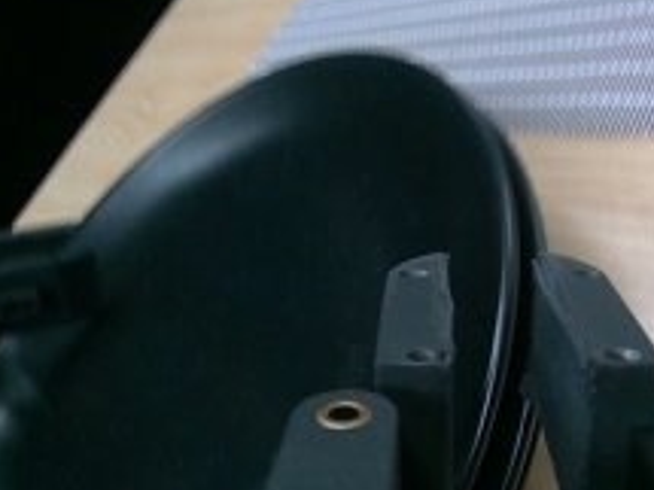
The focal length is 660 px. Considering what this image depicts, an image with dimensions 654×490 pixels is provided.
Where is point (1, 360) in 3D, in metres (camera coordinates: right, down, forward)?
(-0.115, 0.042, 0.258)

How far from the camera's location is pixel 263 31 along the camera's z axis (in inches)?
15.35

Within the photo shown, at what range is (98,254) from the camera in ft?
0.872

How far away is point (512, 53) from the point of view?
233 mm

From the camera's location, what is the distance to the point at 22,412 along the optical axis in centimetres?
24.6

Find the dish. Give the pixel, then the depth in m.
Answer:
(250,257), 0.231 m

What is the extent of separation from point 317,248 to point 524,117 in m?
0.080

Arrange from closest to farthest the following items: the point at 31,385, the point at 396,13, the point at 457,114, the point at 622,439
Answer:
the point at 622,439 → the point at 457,114 → the point at 31,385 → the point at 396,13

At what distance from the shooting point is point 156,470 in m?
0.212

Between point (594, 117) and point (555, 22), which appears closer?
point (594, 117)

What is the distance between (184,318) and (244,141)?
0.066 m

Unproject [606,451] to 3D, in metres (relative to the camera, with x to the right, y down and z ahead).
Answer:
(0.031, 0.023, 0.069)

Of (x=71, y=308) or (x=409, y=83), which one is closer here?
(x=409, y=83)

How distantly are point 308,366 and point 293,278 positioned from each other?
0.032 m

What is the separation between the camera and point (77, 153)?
48.3 cm

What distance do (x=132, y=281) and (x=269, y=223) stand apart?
0.201ft

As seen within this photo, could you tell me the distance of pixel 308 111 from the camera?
0.738ft

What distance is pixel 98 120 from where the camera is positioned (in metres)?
0.494
